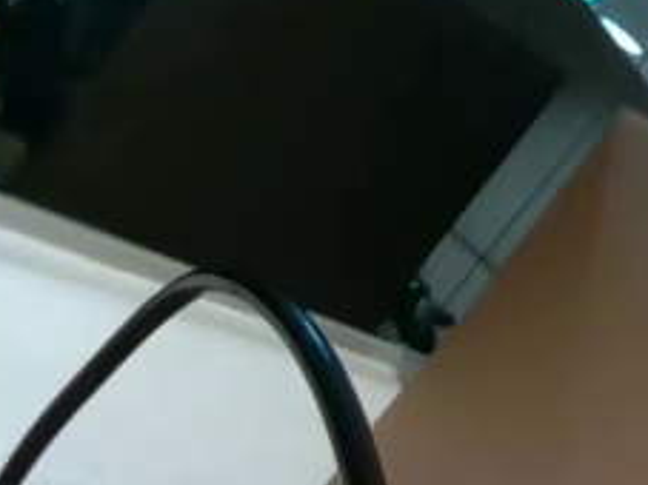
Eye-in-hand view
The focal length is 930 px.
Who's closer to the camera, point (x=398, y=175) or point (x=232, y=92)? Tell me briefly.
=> Point (x=232, y=92) sits closer.
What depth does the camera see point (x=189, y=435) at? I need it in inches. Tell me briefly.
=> Somewhere near 36.4in.
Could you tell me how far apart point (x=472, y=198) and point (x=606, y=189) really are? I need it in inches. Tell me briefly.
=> Somewhere around 6.3in.
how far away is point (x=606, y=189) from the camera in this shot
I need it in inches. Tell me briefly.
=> Somewhere near 39.0in.
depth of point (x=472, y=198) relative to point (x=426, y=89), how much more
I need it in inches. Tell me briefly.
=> Just about 5.6in.
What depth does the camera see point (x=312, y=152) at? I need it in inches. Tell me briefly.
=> Roughly 35.5in from the viewpoint.
